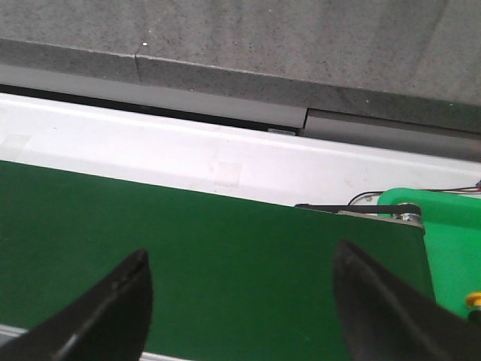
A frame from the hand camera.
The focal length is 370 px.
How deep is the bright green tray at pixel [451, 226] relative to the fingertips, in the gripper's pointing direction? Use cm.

27.3

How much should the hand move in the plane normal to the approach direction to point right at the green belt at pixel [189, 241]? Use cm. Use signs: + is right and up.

[-4.6, -9.5]

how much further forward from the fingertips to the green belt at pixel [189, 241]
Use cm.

17.7

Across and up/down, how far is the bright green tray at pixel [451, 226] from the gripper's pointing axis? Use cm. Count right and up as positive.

[23.3, -13.3]

